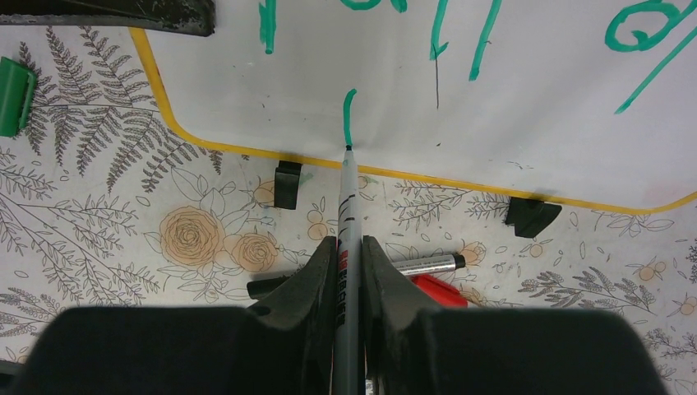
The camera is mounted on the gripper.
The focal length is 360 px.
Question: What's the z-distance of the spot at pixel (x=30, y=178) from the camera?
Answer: Roughly 209mm.

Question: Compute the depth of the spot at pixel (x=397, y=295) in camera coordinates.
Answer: It's roughly 86mm from the lens.

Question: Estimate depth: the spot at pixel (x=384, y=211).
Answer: Maybe 232mm.

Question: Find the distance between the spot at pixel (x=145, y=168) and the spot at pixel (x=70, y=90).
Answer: Roughly 58mm.

